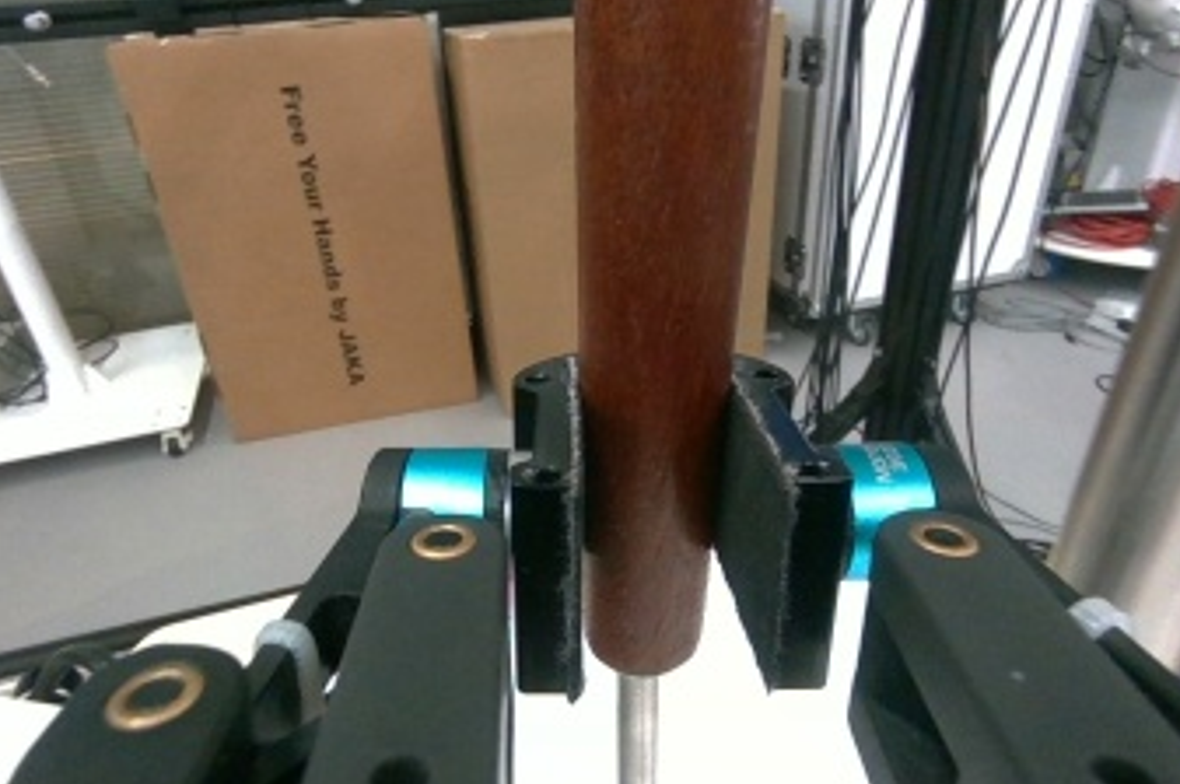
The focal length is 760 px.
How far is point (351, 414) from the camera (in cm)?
192.5
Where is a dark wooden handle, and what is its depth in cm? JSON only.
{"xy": [674, 26], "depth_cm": 7.2}
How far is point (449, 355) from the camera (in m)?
1.923
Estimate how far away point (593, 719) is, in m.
0.424
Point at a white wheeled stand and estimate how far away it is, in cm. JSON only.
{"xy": [127, 400], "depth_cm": 195.6}
